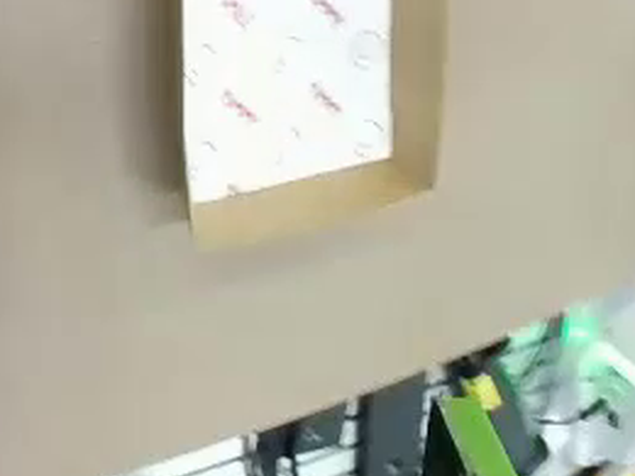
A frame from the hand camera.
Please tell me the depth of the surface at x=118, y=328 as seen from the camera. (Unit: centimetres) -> approx. 39.8 centimetres
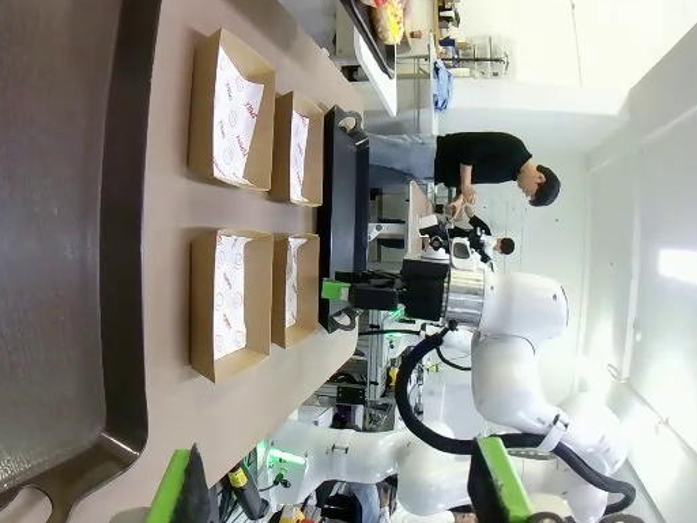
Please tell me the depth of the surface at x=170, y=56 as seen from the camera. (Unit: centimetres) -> approx. 39.1 centimetres
